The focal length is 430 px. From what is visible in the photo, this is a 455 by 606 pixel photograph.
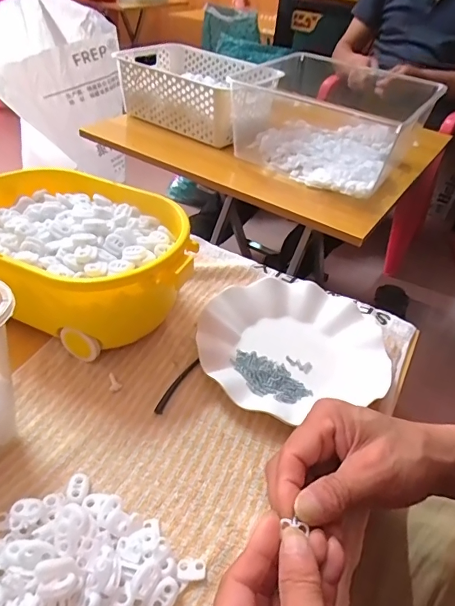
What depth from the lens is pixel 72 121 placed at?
121.8 centimetres

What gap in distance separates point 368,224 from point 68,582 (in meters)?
0.59

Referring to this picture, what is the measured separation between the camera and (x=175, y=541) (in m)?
0.30

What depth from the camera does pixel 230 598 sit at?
228 millimetres

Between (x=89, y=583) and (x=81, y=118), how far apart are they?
4.042ft

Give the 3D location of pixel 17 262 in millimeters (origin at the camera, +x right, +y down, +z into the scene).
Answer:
(-170, -33, 350)

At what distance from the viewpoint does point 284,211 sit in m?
0.69

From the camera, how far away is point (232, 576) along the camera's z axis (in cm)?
23.6

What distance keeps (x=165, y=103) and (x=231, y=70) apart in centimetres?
17.5

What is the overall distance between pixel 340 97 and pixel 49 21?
0.90 metres

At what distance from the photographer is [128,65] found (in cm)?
84.8

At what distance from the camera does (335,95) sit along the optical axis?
1.42m

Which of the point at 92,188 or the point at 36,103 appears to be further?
the point at 36,103

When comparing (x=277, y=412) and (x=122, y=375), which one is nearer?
(x=277, y=412)

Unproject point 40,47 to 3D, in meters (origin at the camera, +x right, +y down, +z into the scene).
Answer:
(-0.538, -0.734, 1.241)

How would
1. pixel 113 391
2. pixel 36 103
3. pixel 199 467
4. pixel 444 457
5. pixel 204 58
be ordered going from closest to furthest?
pixel 444 457 → pixel 199 467 → pixel 113 391 → pixel 204 58 → pixel 36 103

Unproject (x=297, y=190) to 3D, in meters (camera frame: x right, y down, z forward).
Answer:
(0.121, -0.194, 0.745)

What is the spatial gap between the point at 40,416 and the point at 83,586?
0.487ft

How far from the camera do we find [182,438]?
361mm

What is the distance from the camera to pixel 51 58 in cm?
115.0

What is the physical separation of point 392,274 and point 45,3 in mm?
1288

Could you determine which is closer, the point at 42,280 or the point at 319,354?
the point at 42,280

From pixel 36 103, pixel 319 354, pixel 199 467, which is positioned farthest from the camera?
pixel 36 103
